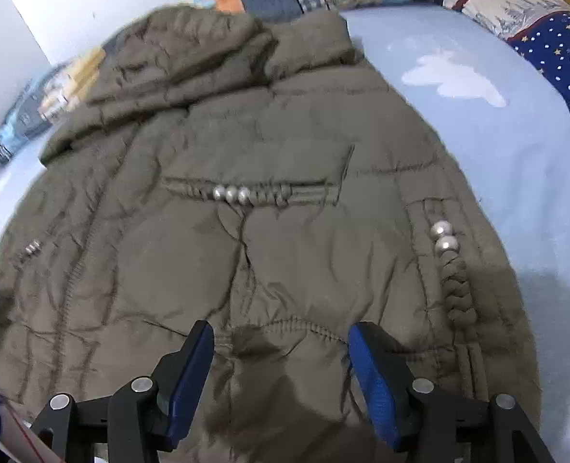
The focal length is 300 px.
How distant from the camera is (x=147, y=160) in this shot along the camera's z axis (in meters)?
0.244

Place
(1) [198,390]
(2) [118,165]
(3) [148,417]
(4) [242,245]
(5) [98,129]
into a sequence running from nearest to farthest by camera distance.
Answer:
(3) [148,417], (1) [198,390], (4) [242,245], (2) [118,165], (5) [98,129]

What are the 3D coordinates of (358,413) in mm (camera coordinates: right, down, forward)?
(30, 72, 100)

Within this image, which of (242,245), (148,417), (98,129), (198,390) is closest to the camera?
(148,417)

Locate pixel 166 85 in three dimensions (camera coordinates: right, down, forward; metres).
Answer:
(-0.134, -0.170, 0.292)

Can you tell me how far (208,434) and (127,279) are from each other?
10.6 cm

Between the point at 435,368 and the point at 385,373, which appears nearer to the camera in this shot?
the point at 385,373

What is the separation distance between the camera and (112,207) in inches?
8.58

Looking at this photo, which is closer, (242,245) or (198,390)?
(198,390)

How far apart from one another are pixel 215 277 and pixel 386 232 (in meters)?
0.091

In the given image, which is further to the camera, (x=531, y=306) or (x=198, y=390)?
(x=531, y=306)

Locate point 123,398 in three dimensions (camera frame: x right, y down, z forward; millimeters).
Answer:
(-43, 44, 61)

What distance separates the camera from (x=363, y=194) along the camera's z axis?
0.158 meters

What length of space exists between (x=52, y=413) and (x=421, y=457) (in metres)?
0.092

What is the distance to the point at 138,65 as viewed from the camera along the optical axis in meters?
0.312

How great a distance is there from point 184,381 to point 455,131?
26.0cm

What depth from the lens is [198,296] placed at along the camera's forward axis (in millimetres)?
147

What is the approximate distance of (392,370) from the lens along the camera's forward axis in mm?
78

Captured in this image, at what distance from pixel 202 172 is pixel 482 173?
0.207m

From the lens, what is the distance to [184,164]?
22.0cm

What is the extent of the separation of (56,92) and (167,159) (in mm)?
843

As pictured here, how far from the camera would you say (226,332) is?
0.437 feet

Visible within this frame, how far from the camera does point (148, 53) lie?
0.985 ft
